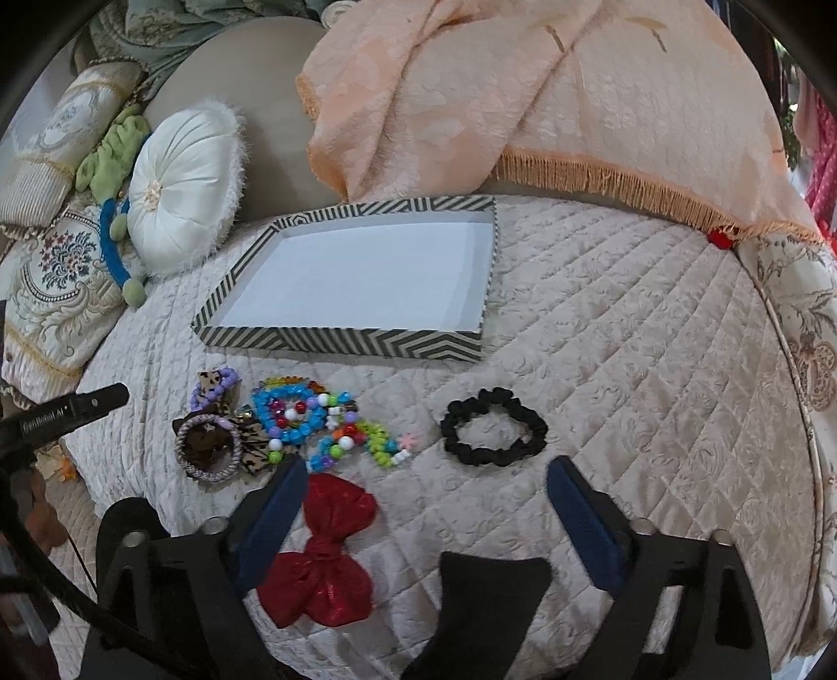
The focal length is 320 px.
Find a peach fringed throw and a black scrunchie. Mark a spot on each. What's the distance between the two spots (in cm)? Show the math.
Peach fringed throw: pixel (582, 123), depth ≈ 28.8 cm
Black scrunchie: pixel (460, 411), depth ≈ 21.2 cm
Offset in the image plane ≈ 39.5 cm
Depth offset = 28.8 - 21.2 = 7.6 cm
Straight-line distance = sqrt(offset in the image plane^2 + depth offset^2) = sqrt(39.5^2 + 7.6^2) = 40.2 cm
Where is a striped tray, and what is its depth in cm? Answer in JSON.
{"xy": [463, 346], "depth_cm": 23.6}
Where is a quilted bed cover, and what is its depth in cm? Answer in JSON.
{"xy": [649, 352], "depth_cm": 22.5}
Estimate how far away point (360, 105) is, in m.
0.344
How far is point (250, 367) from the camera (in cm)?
29.7
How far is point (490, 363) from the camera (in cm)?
25.0
